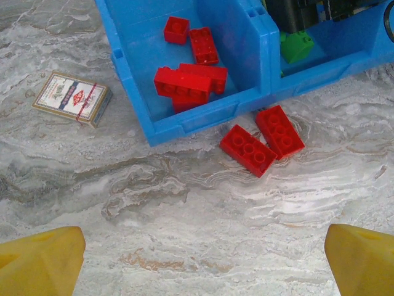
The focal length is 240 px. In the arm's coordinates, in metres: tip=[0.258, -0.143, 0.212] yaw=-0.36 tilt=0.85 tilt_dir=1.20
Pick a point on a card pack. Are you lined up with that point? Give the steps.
Card pack: at (72, 97)
Where the gripper would land if lowered vertically: (203, 248)
Error right in the image ~ -0.175 m
Error up in the image ~ 0.185 m
Image right, in the arm's axes = (cos(yaw), sin(yaw)) = (cos(-0.36), sin(-0.36)) = (0.936, -0.352)
Image up, in the arm's axes = (-sin(yaw), cos(yaw)) = (0.352, 0.936)
Move = error right * image right + error up * image up = -0.175 * (0.936, -0.352) + 0.185 * (0.352, 0.936) = (-0.099, 0.235) m
Goal = tip + move = (0.258, -0.143) + (-0.099, 0.235) = (0.159, 0.092) m
Length of the move = sqrt((-0.099)**2 + 0.235**2) = 0.255 m
Lined up (within 0.02 m)? 0.255 >= 0.02, so no
